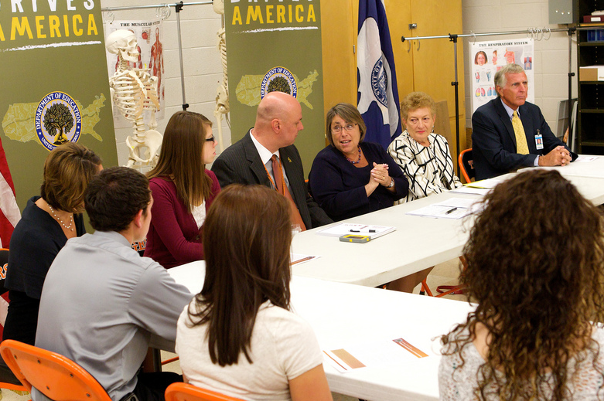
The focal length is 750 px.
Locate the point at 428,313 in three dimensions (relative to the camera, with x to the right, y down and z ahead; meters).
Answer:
(0.38, 0.34, 2.22)

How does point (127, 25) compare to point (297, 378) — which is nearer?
point (297, 378)

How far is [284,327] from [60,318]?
76 centimetres

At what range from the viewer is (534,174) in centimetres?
124

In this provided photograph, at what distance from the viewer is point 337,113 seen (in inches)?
156

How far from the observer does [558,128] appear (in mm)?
6839

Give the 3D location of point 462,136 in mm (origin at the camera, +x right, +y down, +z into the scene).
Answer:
(1528, -612, 7136)

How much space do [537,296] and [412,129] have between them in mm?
3182

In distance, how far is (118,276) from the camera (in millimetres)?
1996

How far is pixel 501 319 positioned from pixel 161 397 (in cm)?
126

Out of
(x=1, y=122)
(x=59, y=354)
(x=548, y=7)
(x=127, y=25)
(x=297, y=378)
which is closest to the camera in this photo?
(x=297, y=378)

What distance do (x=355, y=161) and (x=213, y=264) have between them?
2.49 m

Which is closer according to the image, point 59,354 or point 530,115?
point 59,354

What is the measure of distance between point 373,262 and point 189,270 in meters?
0.71

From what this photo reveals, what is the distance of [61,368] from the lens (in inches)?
74.9

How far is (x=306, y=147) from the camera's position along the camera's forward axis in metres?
5.46

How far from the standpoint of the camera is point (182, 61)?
5.43m

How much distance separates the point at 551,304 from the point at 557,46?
20.1ft

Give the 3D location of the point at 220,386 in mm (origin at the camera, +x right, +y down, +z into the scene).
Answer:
(-183, 416, 1658)

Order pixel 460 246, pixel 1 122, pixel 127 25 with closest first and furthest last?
pixel 460 246
pixel 1 122
pixel 127 25

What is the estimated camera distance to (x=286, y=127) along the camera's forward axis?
369 cm

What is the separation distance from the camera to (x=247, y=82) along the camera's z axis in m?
4.99

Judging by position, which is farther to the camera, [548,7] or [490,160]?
[548,7]
